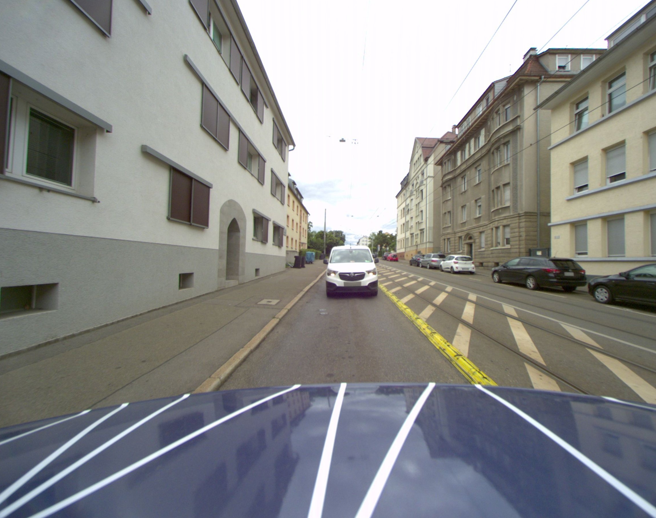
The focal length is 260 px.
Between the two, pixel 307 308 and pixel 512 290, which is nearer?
pixel 307 308

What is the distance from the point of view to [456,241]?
28.7 meters

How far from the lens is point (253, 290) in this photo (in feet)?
34.2

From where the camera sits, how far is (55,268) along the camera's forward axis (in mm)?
4067

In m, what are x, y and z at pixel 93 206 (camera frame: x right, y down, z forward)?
(-3.89, -0.89, 4.61)

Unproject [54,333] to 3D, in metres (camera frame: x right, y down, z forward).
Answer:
(-3.93, 1.07, 4.08)

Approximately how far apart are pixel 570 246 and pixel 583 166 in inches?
165

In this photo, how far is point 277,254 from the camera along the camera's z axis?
16362 mm

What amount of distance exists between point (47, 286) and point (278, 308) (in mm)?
4479

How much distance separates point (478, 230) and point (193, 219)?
80.0 ft

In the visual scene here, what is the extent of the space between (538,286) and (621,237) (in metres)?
4.77

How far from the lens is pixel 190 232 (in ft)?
23.9

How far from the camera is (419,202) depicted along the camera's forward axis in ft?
133

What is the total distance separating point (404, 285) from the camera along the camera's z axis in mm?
12585

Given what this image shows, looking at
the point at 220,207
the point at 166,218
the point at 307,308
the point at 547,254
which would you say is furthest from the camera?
the point at 547,254

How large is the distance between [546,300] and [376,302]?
20.2ft

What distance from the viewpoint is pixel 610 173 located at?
36.9 feet

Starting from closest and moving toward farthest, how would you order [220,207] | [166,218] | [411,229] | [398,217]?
[166,218], [220,207], [411,229], [398,217]

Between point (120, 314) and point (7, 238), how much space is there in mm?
2132

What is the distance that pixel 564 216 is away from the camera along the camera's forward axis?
44.5 feet

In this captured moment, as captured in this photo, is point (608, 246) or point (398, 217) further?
point (398, 217)

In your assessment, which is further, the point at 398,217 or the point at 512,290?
the point at 398,217

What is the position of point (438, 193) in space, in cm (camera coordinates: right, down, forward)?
(1648, -962, 3734)
